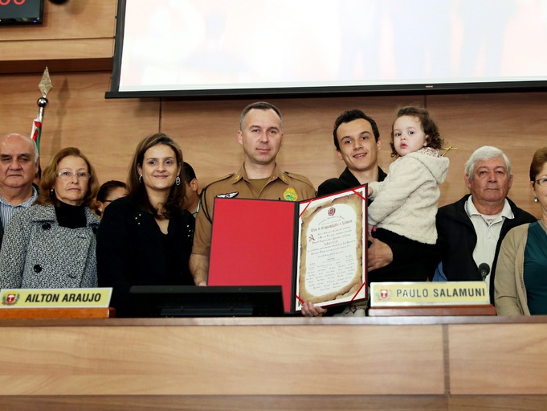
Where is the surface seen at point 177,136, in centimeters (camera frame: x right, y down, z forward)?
(-57, -41, 431)

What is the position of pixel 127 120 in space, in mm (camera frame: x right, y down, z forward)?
(-888, -517, 4401)

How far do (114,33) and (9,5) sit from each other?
666 millimetres

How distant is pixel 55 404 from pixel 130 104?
9.03 ft

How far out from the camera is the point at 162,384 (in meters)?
1.92

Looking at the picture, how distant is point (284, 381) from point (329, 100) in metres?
2.57

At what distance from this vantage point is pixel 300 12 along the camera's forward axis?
4.10m

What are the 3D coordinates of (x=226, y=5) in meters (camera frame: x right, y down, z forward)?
(-0.27, -1.15, 4.17)

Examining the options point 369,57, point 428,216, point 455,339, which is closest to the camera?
point 455,339

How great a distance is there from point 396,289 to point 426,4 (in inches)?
97.4

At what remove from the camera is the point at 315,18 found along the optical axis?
4088mm

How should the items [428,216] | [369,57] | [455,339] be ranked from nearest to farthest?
[455,339]
[428,216]
[369,57]

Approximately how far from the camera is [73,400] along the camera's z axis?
1.92 meters

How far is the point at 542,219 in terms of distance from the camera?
2.82 metres

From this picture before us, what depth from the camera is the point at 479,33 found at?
3968 millimetres

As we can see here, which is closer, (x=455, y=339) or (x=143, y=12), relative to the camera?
(x=455, y=339)

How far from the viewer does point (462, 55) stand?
396 centimetres

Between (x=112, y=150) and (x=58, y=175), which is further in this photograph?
(x=112, y=150)

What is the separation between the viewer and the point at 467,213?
310cm

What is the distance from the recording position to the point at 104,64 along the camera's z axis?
4.43m

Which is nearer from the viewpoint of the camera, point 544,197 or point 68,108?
point 544,197

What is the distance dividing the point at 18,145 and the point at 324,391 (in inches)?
84.6

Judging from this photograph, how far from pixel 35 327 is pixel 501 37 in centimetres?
299
